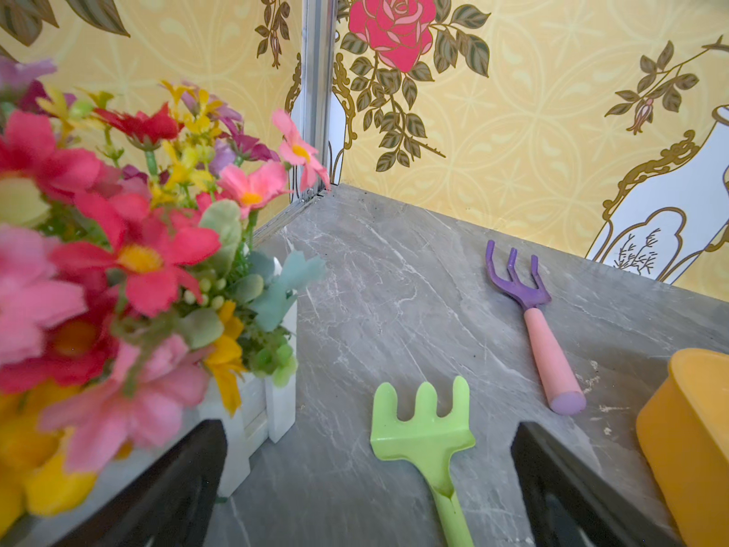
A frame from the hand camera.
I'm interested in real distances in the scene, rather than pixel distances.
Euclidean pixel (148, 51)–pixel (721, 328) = 26.2 in
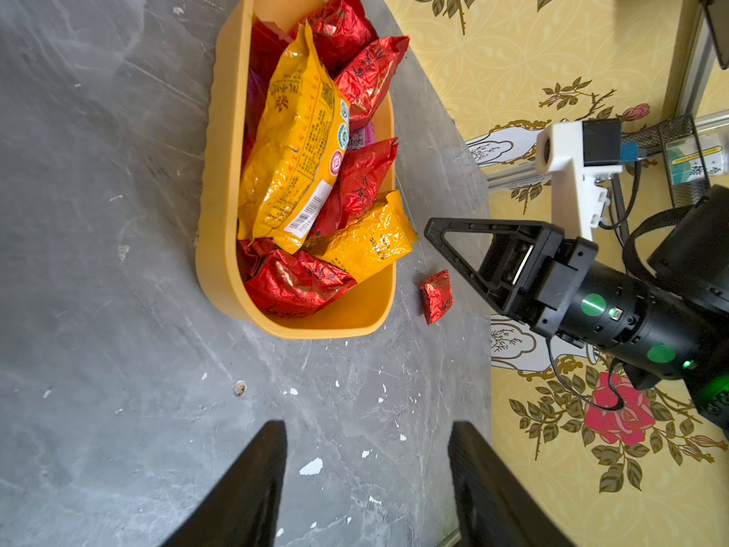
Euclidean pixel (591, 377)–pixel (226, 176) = 31.7 in
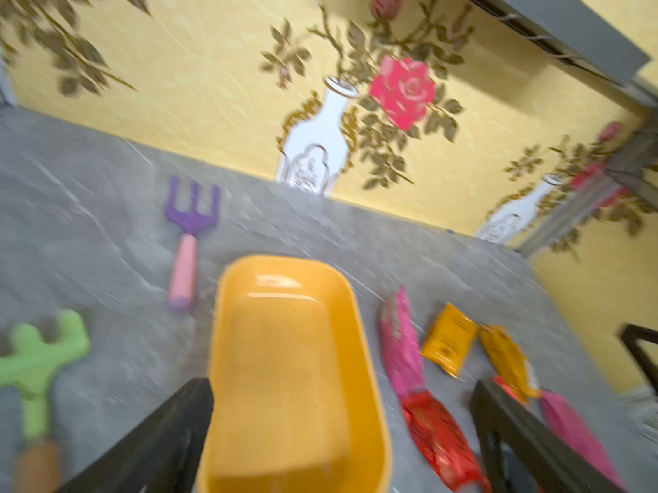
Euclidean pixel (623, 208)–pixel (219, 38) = 35.4 in
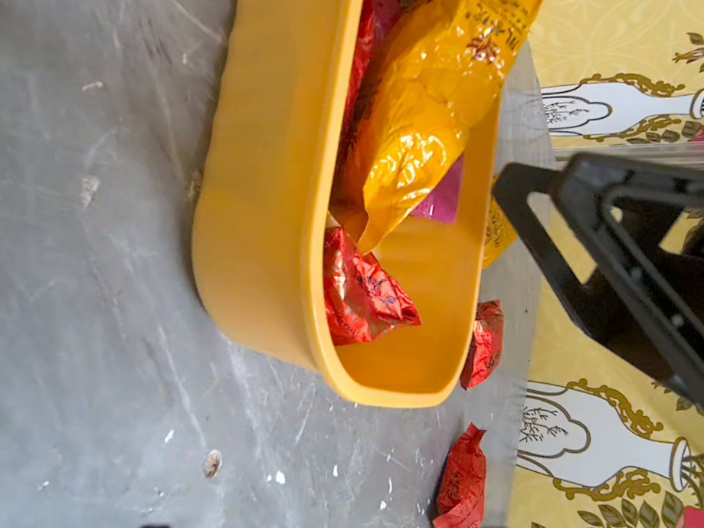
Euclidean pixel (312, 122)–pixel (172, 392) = 4.1 in
